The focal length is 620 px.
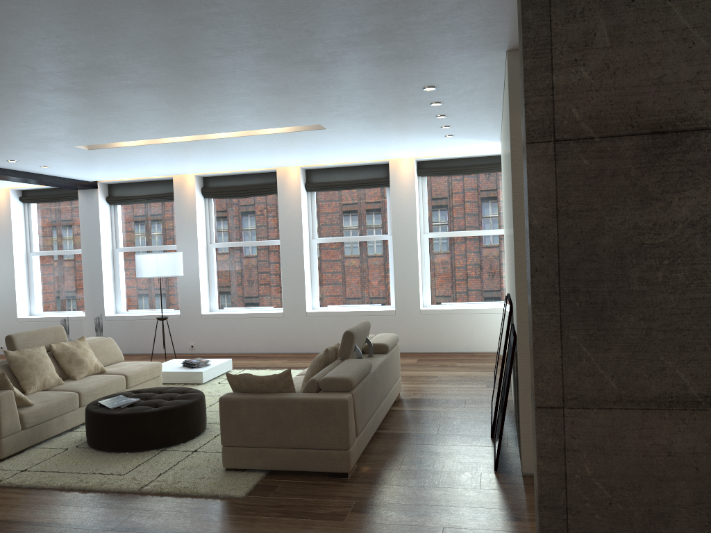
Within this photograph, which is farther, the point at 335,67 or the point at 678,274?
the point at 335,67

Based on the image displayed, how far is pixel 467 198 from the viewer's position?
31.7ft

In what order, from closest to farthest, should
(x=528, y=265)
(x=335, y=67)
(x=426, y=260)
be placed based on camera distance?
(x=528, y=265), (x=335, y=67), (x=426, y=260)

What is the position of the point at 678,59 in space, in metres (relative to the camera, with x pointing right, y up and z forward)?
(1.16, 0.74, 2.20)

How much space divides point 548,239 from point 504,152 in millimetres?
4123

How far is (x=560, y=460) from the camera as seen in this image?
235 cm

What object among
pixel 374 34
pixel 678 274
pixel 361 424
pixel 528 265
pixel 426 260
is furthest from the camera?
pixel 426 260

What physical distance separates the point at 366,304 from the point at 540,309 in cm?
774

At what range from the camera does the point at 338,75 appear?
15.6 ft

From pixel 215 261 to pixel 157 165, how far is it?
220 cm

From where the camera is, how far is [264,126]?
6537mm

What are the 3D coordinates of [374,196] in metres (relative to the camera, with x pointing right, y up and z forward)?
(0.31, 1.14, 9.99)

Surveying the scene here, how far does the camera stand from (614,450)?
2301 millimetres

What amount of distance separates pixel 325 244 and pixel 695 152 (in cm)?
814

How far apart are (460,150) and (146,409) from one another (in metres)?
5.64

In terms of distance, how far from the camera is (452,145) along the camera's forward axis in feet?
27.3

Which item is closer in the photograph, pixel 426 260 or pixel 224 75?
pixel 224 75

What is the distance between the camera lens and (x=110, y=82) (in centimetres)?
465

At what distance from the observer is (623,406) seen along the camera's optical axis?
7.51ft

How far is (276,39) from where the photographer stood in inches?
153

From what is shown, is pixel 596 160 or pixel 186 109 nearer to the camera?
pixel 596 160

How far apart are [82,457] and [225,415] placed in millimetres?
1472

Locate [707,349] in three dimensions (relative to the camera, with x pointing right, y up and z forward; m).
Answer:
(1.27, -0.30, 2.22)
